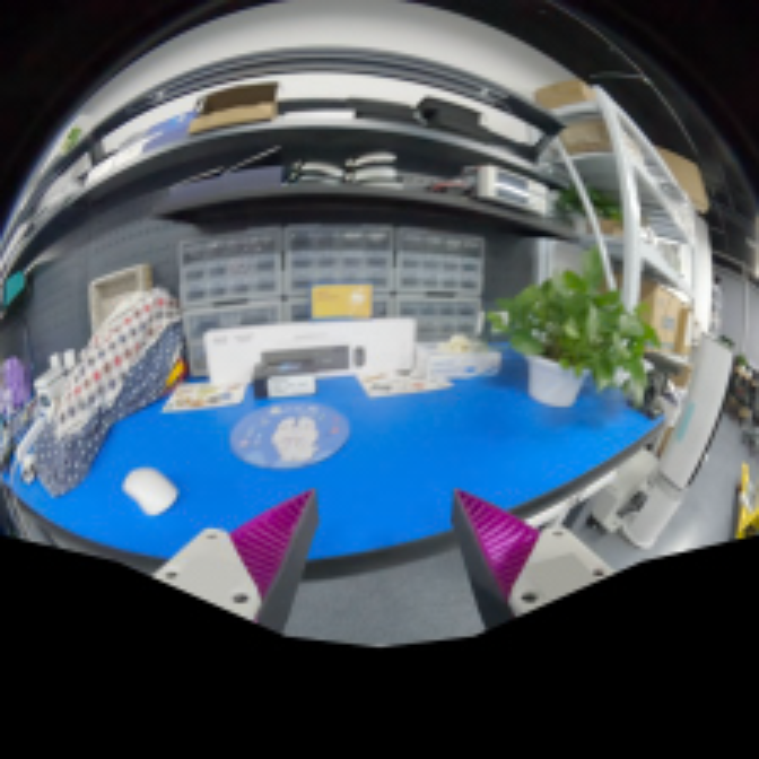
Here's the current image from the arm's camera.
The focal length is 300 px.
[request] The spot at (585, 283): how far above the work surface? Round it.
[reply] Its height is 30 cm.
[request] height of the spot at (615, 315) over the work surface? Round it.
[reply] Its height is 25 cm.
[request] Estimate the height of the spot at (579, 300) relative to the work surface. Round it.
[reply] Its height is 26 cm.
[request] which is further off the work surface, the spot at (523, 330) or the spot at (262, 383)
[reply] The spot at (523, 330) is higher.
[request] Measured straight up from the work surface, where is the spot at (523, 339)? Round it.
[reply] Its height is 15 cm.
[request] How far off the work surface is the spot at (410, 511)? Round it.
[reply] It's 0 cm up.
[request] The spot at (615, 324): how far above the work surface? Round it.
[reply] Its height is 23 cm.
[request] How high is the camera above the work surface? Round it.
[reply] The camera is at 30 cm.
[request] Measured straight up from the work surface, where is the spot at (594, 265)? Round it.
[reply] It's 34 cm up.
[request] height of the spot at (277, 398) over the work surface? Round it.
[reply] It's 0 cm up.
